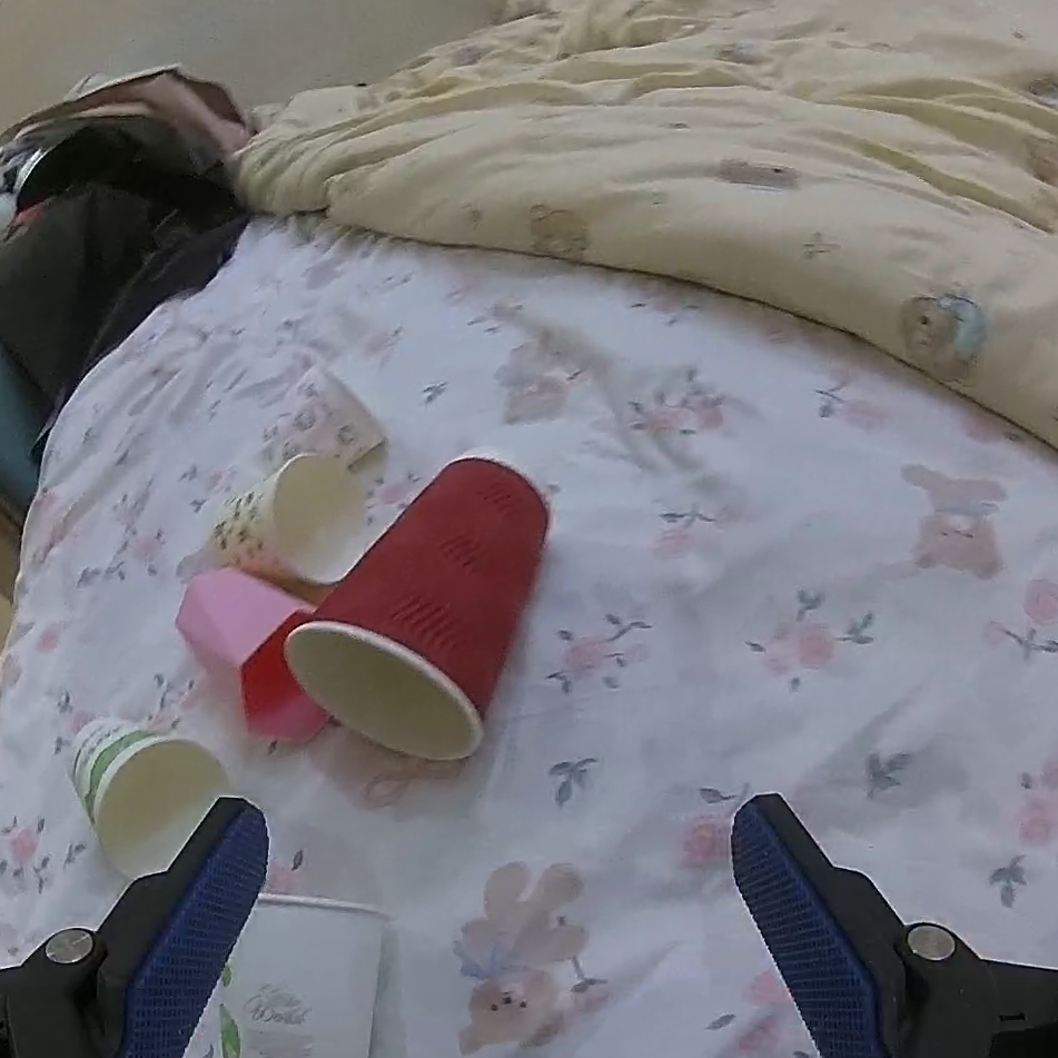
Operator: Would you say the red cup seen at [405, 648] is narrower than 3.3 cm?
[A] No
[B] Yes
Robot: A
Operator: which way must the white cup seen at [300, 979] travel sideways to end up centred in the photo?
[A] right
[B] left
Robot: A
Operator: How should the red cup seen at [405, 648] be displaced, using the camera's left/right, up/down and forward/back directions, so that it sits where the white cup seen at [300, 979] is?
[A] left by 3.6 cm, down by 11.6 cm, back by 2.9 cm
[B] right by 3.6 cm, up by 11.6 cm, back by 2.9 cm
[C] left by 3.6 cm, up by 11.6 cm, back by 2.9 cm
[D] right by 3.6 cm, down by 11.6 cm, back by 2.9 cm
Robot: A
